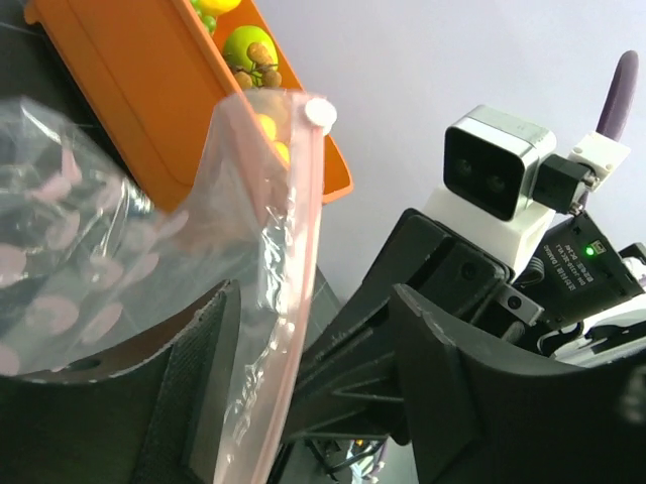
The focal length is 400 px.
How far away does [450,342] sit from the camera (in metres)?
0.09

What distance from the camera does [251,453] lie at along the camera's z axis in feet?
0.46

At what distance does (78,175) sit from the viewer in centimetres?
35.2

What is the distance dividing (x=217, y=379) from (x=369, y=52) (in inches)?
28.07

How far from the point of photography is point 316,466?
0.46 meters

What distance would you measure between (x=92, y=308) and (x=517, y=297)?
11.59 inches

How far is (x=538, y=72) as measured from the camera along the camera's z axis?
25.80 inches

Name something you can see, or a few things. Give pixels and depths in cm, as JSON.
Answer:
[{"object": "bag", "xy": [91, 263], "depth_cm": 32.2}, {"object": "orange tub", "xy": [131, 81], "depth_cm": 36.9}]

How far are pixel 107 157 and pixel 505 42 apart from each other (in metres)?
0.64

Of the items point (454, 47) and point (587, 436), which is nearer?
point (587, 436)

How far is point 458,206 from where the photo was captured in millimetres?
201

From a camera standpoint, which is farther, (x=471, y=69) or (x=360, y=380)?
(x=471, y=69)

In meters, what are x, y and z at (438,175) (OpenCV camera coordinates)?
(0.212, -0.126, 0.733)

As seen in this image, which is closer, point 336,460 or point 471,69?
point 336,460

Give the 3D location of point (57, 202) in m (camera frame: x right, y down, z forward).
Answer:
(-0.218, -0.034, 0.320)

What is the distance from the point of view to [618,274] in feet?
0.71

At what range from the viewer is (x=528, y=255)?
7.48 inches

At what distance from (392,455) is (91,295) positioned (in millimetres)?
525
